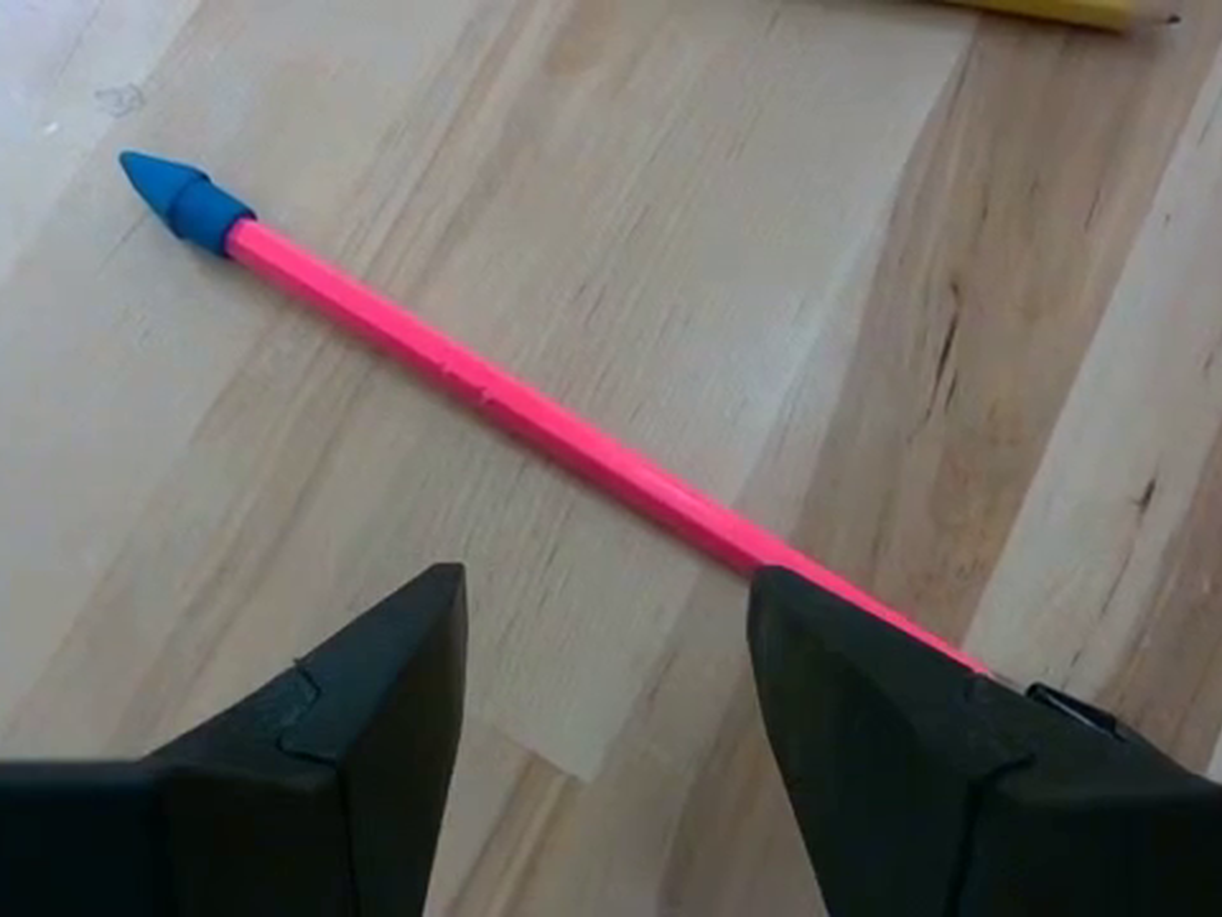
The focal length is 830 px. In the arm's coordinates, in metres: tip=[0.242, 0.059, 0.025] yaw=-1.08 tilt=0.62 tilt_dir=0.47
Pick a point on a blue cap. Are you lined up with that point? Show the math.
Blue cap: pixel (194, 205)
Spot straight below the gripper: (605, 626)
Offset right in the image ≈ -0.071 m
Offset up in the image ≈ 0.069 m
Image right, in the arm's axes = (cos(yaw), sin(yaw)) = (cos(-1.08), sin(-1.08)) = (0.471, -0.882)
Image up, in the arm's axes = (-sin(yaw), cos(yaw)) = (0.882, 0.471)
Move = offset right × image right + offset up × image up = -0.071 × (0.471, -0.882) + 0.069 × (0.882, 0.471) = (0.027, 0.095) m
Target = tip + move = (0.242, 0.059) + (0.027, 0.095) = (0.269, 0.154) m
Length of the move = √(0.027² + 0.095²) = 0.099 m
Lined up (within 0.02 m)? 0.099 ≥ 0.02, so no
